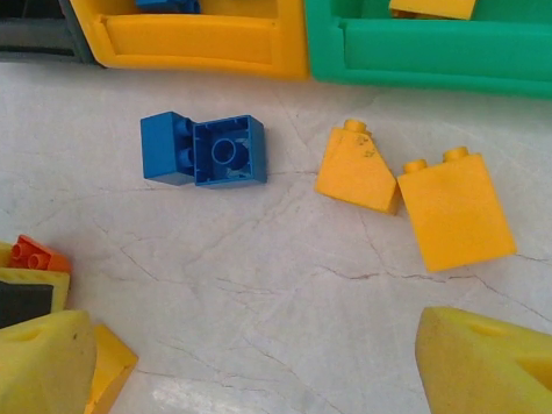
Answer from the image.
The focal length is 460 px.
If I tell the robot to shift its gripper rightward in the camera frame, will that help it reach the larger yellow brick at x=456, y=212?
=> Yes
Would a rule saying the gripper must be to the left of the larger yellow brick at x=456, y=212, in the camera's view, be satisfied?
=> Yes
